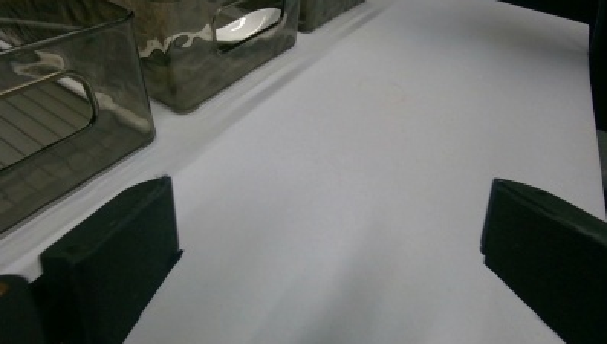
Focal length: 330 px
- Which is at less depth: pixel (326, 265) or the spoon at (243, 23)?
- Pixel (326, 265), by the look of it.
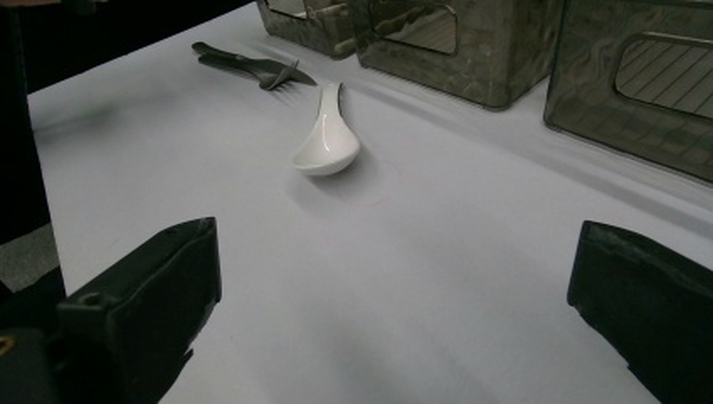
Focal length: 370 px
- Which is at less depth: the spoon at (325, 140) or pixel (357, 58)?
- The spoon at (325, 140), by the look of it.
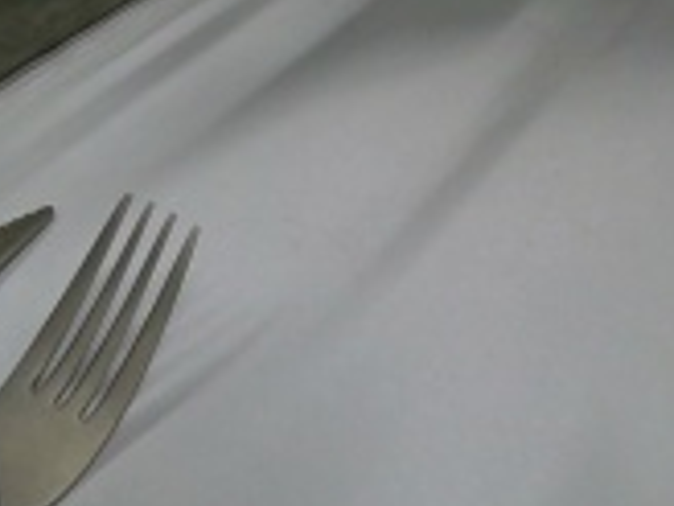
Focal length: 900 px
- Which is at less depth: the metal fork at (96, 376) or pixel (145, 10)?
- The metal fork at (96, 376), by the look of it.
